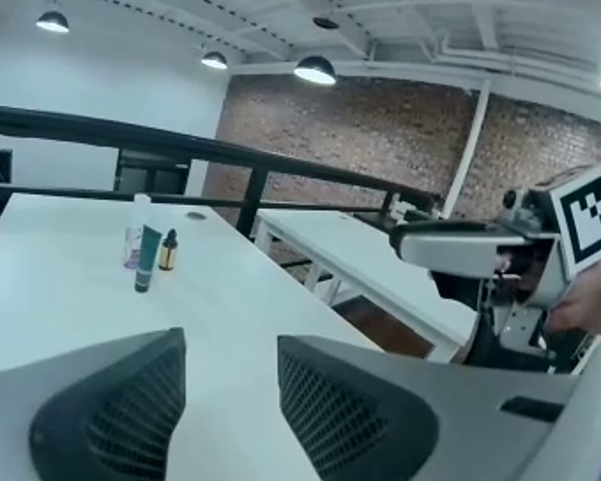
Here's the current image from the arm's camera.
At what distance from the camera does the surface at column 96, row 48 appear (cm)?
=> Approx. 322.0cm
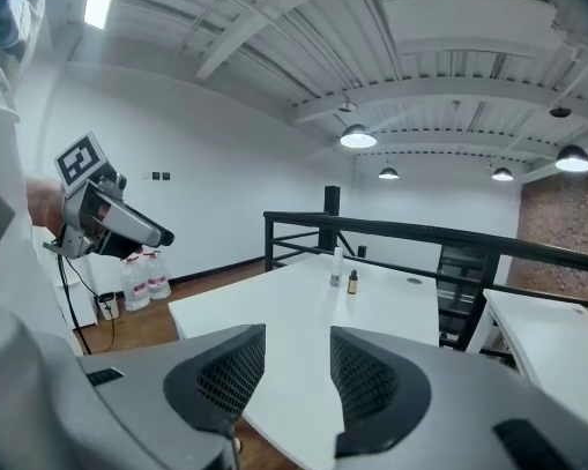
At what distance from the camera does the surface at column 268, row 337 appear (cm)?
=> Approx. 33.4cm
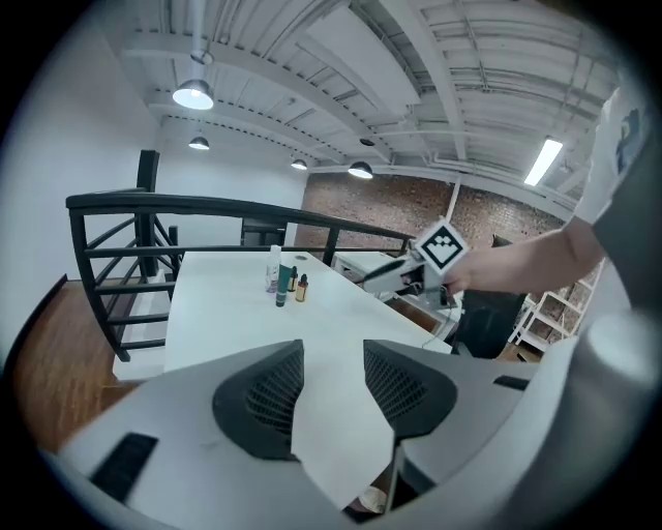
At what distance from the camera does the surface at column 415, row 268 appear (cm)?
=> Approx. 24.7cm
